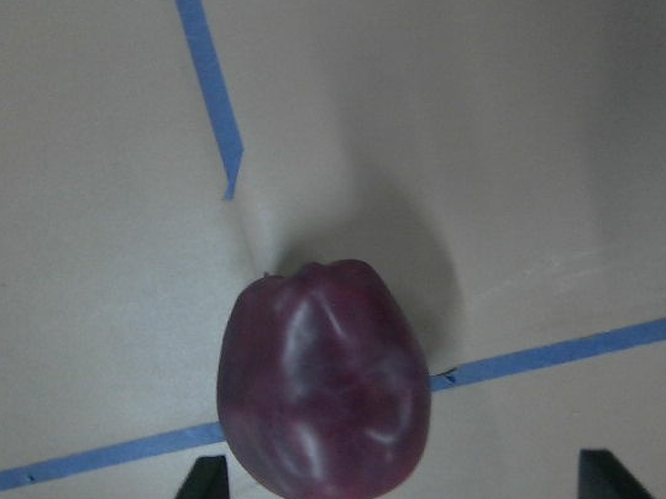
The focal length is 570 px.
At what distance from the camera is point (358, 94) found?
0.760 ft

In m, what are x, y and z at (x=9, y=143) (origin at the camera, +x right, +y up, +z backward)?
(-0.135, 0.044, -0.246)

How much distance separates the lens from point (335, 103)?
23.3cm

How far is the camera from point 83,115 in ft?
0.79

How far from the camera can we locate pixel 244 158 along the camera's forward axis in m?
0.24

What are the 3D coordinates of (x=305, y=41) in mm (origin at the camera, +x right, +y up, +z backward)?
(-11, 82, -229)

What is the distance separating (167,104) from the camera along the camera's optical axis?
0.24 meters

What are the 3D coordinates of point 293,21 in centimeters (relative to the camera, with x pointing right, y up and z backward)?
(-1.5, 9.0, -22.8)

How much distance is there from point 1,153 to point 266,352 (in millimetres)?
146

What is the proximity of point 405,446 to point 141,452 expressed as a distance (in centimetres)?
13.6

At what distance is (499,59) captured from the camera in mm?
225

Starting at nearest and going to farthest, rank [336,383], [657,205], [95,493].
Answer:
[336,383], [657,205], [95,493]

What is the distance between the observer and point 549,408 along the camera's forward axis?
0.823 ft

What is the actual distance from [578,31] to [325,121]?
0.344 ft

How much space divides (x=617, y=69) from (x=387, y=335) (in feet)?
0.46

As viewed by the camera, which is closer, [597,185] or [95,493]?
[597,185]

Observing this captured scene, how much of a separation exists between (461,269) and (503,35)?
9.5 centimetres

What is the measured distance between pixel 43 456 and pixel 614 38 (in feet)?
1.01

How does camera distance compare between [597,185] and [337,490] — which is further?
[597,185]

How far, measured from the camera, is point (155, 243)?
0.819 feet

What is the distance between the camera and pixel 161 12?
0.23m

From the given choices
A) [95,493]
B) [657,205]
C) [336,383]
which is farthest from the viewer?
[95,493]
